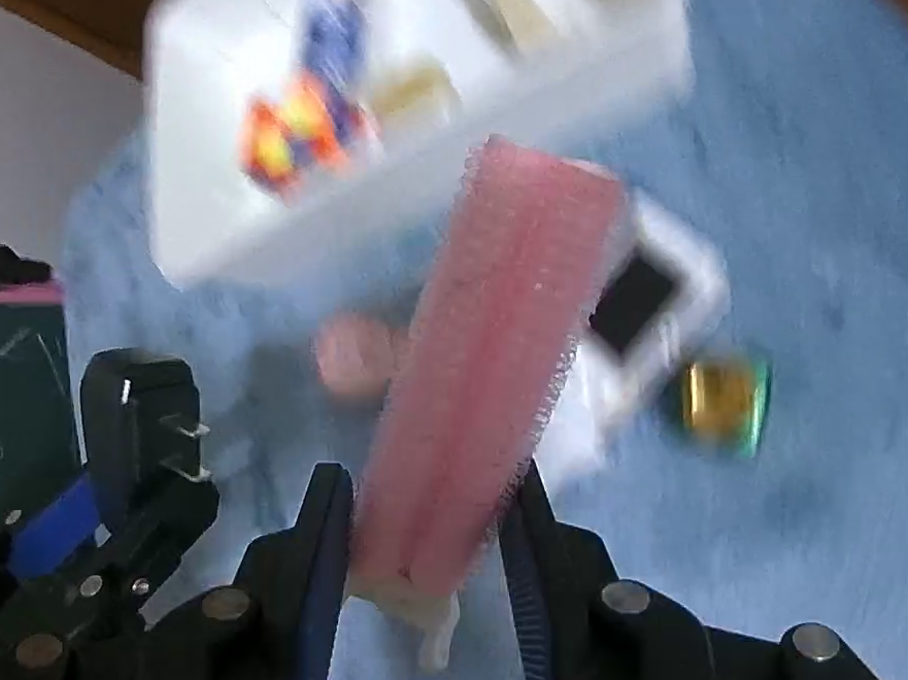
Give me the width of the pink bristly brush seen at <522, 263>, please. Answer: 26 millimeters
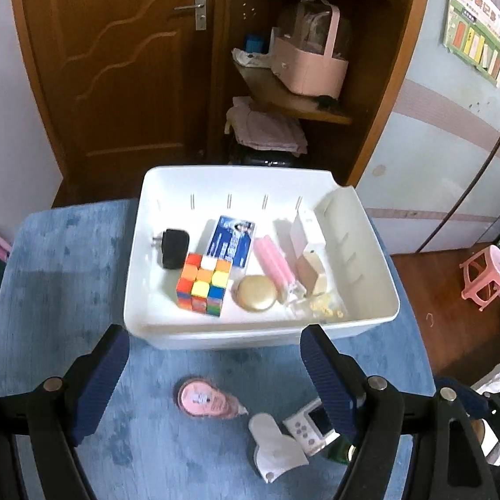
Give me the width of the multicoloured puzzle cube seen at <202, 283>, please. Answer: 53 millimeters
